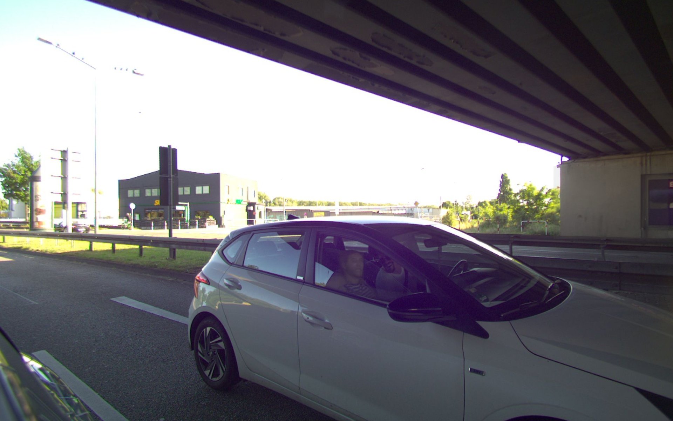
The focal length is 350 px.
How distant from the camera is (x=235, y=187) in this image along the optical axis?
51674mm

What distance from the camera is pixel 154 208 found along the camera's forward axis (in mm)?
50934

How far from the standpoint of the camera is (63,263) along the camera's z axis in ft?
39.5

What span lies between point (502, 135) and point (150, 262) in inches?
593

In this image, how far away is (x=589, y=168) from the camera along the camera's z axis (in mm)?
20594

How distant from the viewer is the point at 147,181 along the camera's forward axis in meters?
51.5

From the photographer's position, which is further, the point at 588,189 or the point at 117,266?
the point at 588,189

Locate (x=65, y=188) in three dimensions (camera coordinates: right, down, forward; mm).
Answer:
(-15962, -1191, 21022)

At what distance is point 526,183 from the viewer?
50388 millimetres

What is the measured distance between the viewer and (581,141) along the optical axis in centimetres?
1982

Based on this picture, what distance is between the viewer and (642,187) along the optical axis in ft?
62.2

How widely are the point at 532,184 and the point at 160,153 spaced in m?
50.1

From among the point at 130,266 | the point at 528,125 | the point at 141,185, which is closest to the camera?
the point at 130,266

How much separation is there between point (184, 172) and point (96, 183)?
31.5m

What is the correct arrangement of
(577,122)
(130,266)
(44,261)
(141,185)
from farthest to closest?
1. (141,185)
2. (577,122)
3. (44,261)
4. (130,266)

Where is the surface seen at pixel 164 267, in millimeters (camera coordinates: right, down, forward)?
(-4348, 1458, 9108)

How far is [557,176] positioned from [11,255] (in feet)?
95.3

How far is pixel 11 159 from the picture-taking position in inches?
1735

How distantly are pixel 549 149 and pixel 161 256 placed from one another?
65.1 feet

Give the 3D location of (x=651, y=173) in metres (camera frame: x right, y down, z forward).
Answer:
(17.11, -1.85, 18.72)

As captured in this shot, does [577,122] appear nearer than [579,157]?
Yes

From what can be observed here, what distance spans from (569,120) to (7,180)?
57454 mm
